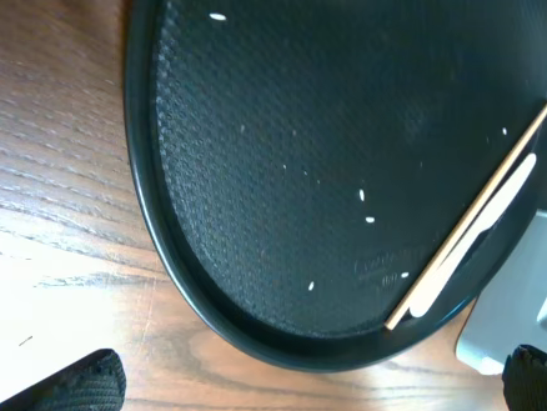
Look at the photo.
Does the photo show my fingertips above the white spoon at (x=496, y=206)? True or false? false
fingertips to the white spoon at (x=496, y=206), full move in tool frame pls 6.2 in right, 2.7 in down, 10.0 in forward
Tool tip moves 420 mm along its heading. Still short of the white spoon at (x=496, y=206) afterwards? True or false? false
